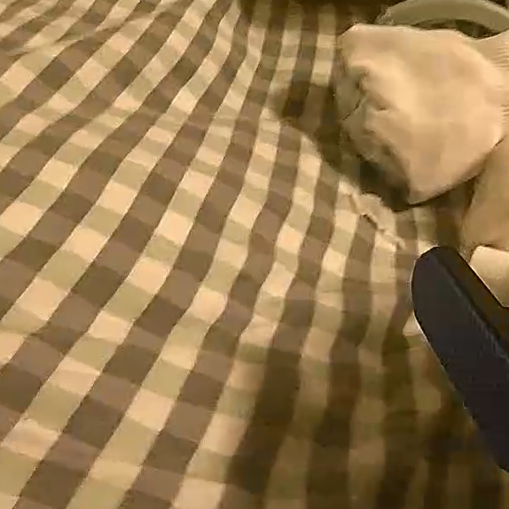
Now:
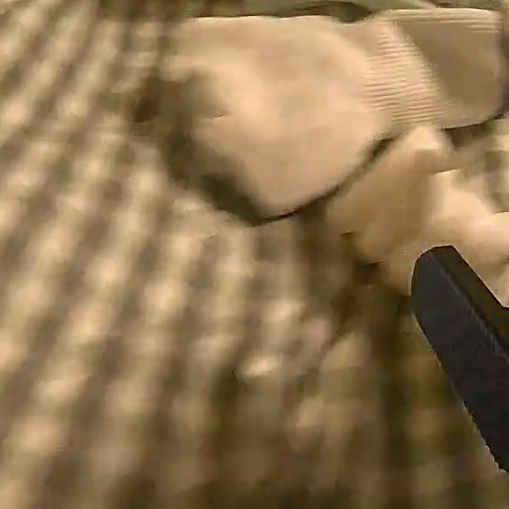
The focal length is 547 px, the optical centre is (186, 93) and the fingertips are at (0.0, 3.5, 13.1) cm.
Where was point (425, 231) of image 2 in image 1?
out of view
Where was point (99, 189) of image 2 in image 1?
[268, 170]
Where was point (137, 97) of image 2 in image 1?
[283, 96]
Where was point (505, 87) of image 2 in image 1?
out of view
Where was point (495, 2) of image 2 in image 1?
out of view
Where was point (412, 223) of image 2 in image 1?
out of view
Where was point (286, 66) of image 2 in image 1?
[433, 71]
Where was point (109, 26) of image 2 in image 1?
[252, 31]
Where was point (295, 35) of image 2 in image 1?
[438, 46]
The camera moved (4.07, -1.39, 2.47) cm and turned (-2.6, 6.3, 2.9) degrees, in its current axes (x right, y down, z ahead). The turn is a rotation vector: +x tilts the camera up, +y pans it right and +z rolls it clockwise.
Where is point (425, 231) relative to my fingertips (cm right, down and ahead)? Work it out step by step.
Match in image 1: out of view, so can't triangulate
Depth by eye: about 15.6 cm
Right of the camera: about 7.5 cm
Down from the camera: about 4.3 cm
From the fingertips = (right, down, depth) - fingertips = (7.5, 4.3, 15.6) - (0.0, 3.5, 13.1) = (7.5, 0.8, 2.5) cm
Between the fingers? no
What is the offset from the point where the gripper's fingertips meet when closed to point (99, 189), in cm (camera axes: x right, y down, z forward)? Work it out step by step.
Match in image 1: (268, 170)
Lens distortion: small
With the camera's turn undone = (268, 170) rotated by (2.6, -6.3, -2.9) degrees = (210, 141)
Shift in x = 210 - 99 = 111 px
Pixels from centre = 210 - 186 = 24 px
Depth = (focal length * move right - pixels from centre * move ahead) / shift = (547 * 4.07 - 24 * 2.47) / 111 = (2226.29 - 59.28) / 111 = 2167.01 / 111 = 19.5 cm
Right of the camera = (x - centre x) * depth / focal length = (99 - 186) * 19.5 / 547 = -3.1 cm
Down from the camera = (y - centre y) * depth / focal length = (189 - 93) * 19.5 / 547 = 3.4 cm
From the fingertips = (right, down, depth) - fingertips = (-3.1, 3.4, 19.5) - (0.0, 3.5, 13.1) = (-3.1, -0.1, 6.4) cm
Between the fingers? no
